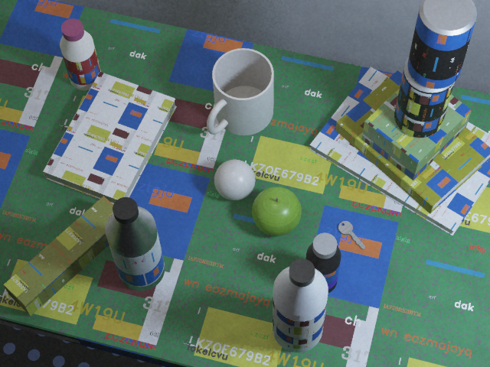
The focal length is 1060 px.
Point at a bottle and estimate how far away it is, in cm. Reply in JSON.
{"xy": [299, 306], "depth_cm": 125.3}
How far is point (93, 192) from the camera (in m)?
1.484
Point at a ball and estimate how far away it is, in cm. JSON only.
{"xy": [234, 180], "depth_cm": 144.2}
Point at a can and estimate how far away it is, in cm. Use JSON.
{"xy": [441, 41], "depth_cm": 122.1}
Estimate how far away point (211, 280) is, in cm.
143.3
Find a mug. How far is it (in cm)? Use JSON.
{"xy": [243, 82], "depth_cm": 156.1}
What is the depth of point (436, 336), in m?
1.392
